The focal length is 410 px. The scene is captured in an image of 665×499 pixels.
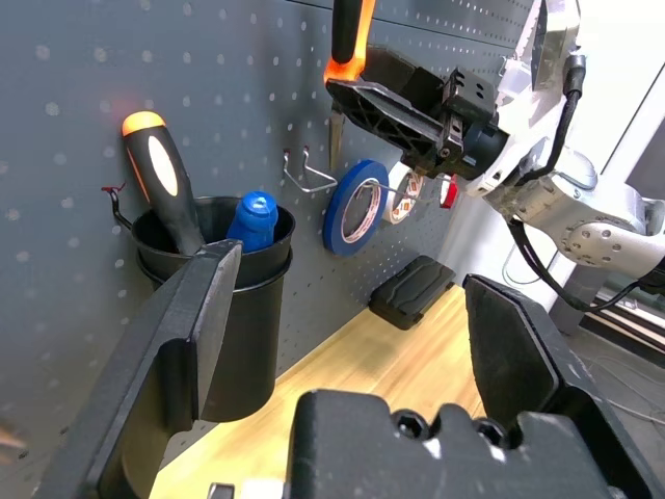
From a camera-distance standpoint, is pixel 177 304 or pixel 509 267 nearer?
pixel 177 304

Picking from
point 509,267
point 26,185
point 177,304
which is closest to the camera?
point 177,304

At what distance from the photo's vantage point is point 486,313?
0.115 metres

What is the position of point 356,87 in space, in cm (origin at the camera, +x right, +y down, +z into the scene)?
(1.9, -10.8, 27.1)

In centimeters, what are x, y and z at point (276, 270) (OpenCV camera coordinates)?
(-2.8, 1.1, 22.5)

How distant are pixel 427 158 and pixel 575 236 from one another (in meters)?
0.132

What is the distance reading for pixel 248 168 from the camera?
0.319 meters

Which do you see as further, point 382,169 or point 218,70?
point 382,169

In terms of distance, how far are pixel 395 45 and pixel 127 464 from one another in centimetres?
45.6

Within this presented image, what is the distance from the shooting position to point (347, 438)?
0.061 metres

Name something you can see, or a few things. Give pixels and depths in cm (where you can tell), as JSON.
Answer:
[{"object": "empty wire hook", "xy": [313, 188]}, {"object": "blue tape roll", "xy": [355, 207], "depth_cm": 47.8}]

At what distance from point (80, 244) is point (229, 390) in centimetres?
11.9

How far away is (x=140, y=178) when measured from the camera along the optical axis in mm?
224

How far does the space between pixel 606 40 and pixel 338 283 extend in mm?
726

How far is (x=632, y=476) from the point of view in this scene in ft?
0.217

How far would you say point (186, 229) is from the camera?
23.0 centimetres

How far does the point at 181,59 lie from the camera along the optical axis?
9.52 inches

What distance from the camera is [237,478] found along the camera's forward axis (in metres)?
0.426
